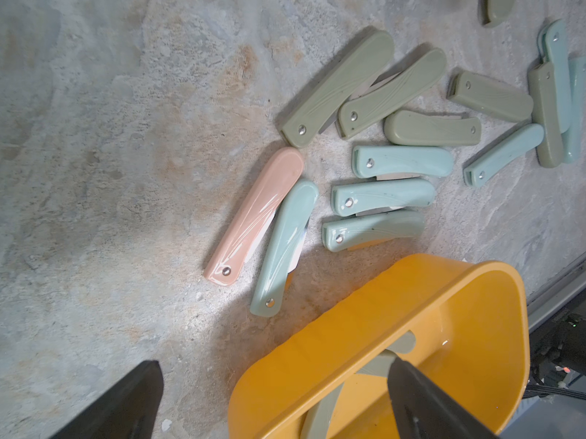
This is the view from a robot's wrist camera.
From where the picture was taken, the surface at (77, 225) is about thirteen centimetres away.
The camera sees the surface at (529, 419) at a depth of thirty-seven centimetres.
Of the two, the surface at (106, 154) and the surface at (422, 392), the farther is the surface at (106, 154).
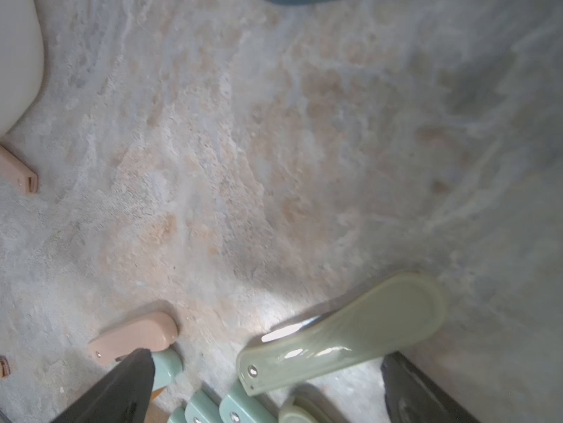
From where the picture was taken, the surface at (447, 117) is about eight centimetres away.
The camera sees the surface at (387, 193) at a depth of nine centimetres.
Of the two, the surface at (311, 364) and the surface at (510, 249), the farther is the surface at (311, 364).
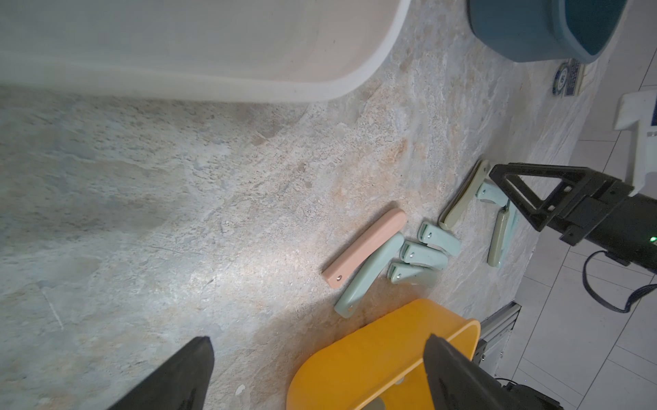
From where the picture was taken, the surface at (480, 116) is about twenty-six centimetres away.
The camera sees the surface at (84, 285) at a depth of eleven centimetres.
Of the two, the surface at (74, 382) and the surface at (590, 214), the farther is the surface at (590, 214).
